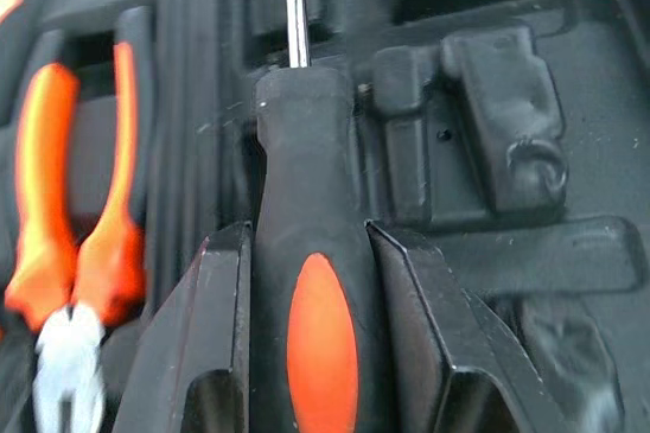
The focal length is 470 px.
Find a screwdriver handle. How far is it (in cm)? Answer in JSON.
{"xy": [320, 343], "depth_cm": 6.9}
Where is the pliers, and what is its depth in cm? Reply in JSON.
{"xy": [43, 201], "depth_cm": 12.5}
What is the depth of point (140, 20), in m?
0.139
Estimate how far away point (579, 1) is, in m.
0.114
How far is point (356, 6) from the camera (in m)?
0.129
